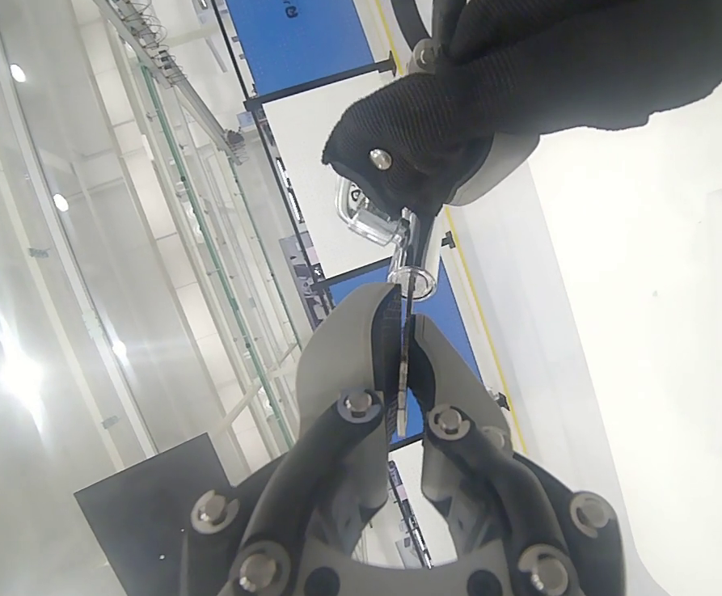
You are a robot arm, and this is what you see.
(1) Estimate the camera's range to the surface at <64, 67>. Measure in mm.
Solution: The surface at <64, 67> sits about 4796 mm away.
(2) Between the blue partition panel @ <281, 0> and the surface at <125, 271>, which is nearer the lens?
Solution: Going with the blue partition panel @ <281, 0>.
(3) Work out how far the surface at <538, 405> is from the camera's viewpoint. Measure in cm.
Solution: The depth is 246.7 cm.
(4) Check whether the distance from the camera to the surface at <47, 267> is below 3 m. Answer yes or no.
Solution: No
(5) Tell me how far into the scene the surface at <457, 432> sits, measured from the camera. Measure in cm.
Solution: The camera is 8.5 cm from the surface at <457, 432>.
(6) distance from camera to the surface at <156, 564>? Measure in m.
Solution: Looks like 3.151 m.
